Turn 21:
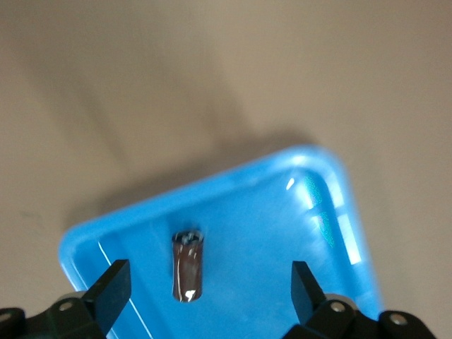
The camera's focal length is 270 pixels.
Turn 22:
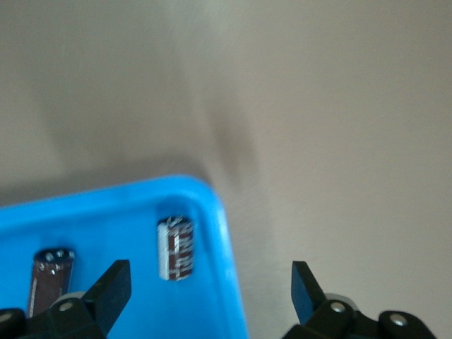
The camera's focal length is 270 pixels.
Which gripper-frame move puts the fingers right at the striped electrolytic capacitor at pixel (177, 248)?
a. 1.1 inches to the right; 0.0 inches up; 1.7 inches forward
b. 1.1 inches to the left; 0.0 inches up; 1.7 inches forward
b.
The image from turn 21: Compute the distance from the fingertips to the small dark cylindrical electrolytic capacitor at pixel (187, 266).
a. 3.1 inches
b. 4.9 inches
a.
